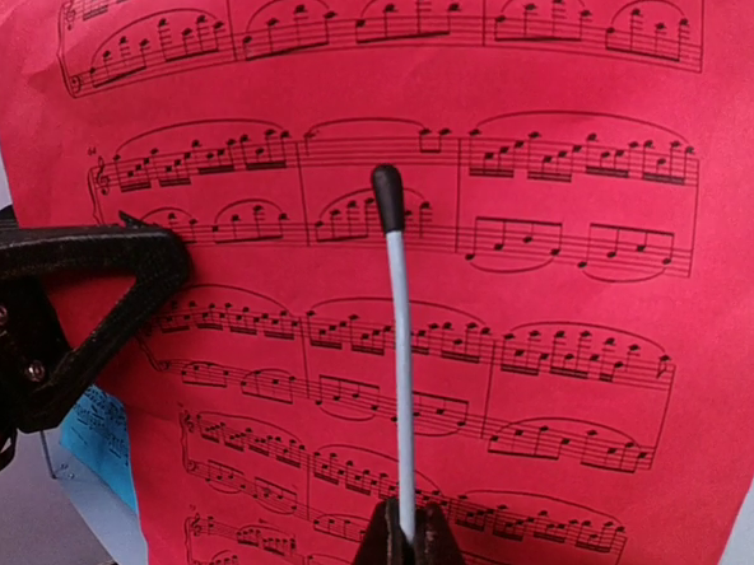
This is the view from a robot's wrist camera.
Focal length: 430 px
What is the two-direction offset between the gripper axis and the sheet at (592,143)?

0.037 metres right; 0.082 metres up

